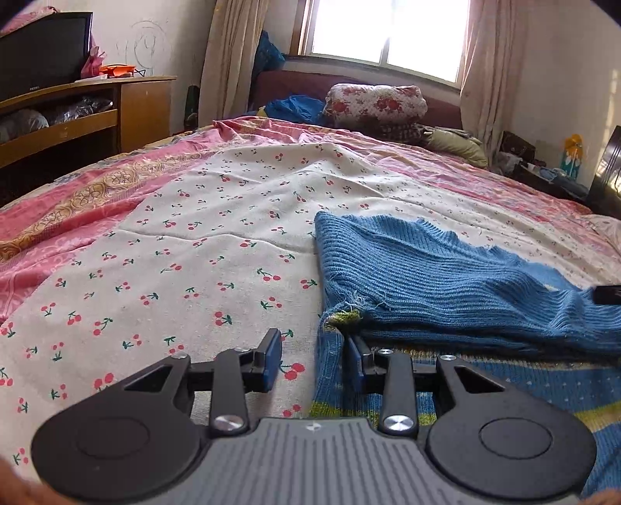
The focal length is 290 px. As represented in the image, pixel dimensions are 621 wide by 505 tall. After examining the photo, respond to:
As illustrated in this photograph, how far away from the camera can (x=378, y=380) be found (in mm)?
97

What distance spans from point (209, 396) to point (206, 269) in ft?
0.371

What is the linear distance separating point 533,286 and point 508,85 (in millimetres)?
2458

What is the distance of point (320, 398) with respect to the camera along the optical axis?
5.26 inches

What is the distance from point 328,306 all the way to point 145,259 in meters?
0.169

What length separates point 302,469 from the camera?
0.047 meters

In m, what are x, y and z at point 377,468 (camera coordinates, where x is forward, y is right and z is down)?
(0.046, 0.013, 0.039)

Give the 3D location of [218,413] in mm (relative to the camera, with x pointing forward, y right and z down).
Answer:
(63, -24, 36)

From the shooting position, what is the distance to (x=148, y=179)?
1.279ft

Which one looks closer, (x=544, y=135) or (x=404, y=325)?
(x=404, y=325)

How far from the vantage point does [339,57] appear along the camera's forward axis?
190.1 centimetres

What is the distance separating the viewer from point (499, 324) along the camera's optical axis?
165 mm

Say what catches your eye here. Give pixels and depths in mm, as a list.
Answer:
- bed [194, 232]: 275 mm
- blue sweater [446, 272]: 214 mm

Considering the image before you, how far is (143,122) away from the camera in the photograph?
39.87 inches

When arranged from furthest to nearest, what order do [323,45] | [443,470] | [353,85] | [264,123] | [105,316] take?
[323,45] > [353,85] > [264,123] > [105,316] > [443,470]

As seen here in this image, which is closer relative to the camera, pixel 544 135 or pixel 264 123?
pixel 264 123

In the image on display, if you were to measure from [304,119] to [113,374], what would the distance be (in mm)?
1835

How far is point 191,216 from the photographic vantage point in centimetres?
30.5
